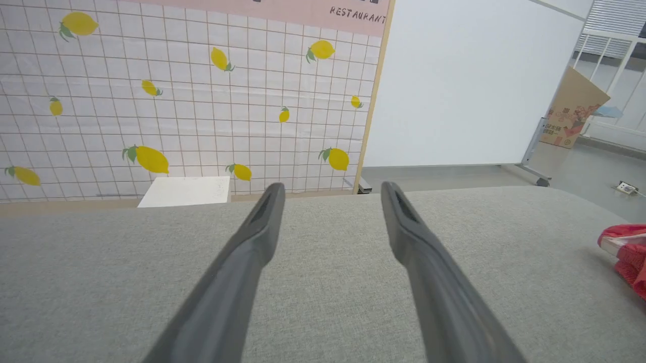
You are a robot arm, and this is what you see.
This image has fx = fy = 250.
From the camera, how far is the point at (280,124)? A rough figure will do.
about 81 cm
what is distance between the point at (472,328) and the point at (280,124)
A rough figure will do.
about 79 cm
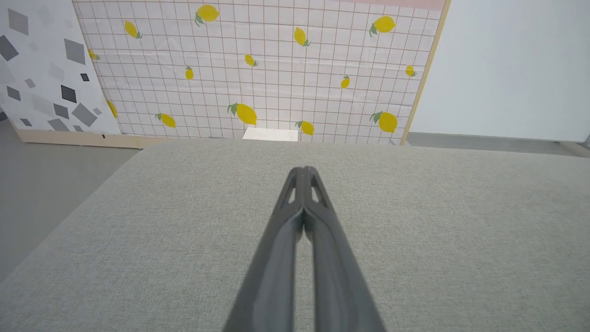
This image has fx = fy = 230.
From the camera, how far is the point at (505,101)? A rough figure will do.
about 107 cm
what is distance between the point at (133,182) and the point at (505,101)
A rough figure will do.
about 151 cm
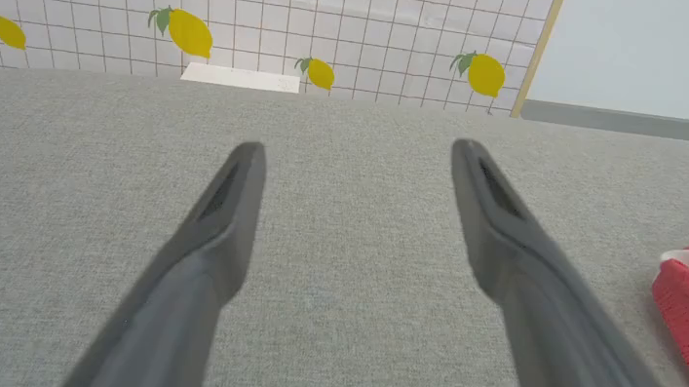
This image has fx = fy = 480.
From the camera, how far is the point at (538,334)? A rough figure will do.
about 8 cm
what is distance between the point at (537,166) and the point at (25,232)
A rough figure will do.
about 36 cm
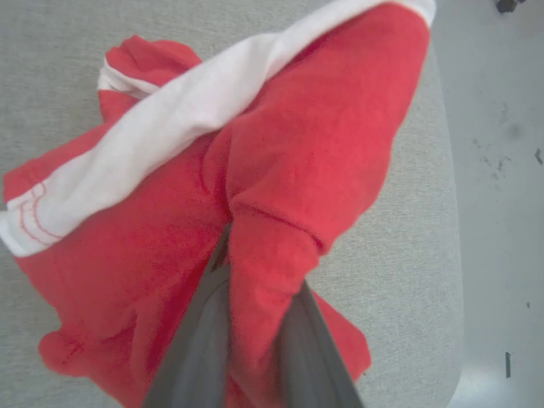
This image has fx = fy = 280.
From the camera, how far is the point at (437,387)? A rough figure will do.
about 23 cm
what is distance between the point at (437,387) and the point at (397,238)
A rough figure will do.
about 12 cm
